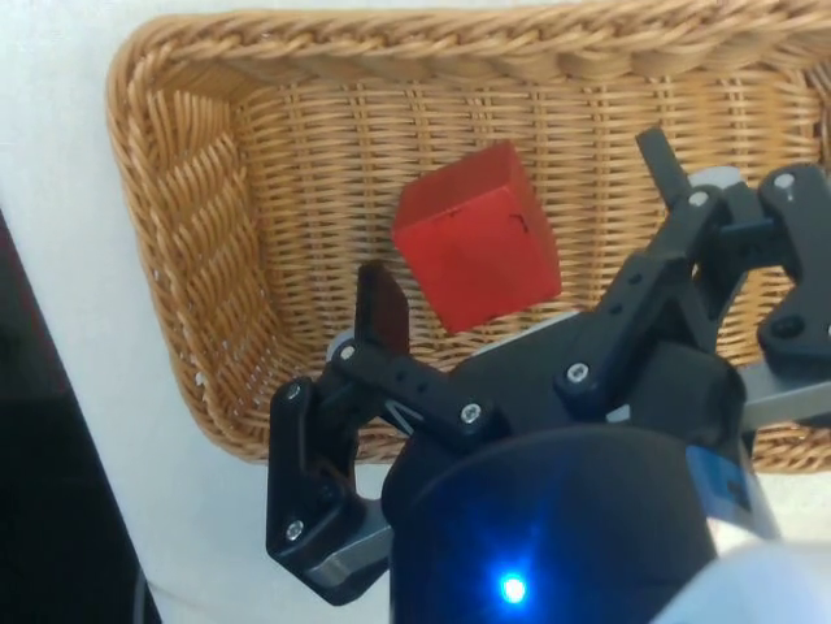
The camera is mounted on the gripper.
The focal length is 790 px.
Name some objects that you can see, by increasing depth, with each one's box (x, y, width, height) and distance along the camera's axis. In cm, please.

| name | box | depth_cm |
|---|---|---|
| red cube | [392, 142, 169, 191] | 28.9 |
| brown wicker basket | [108, 0, 723, 460] | 33.9 |

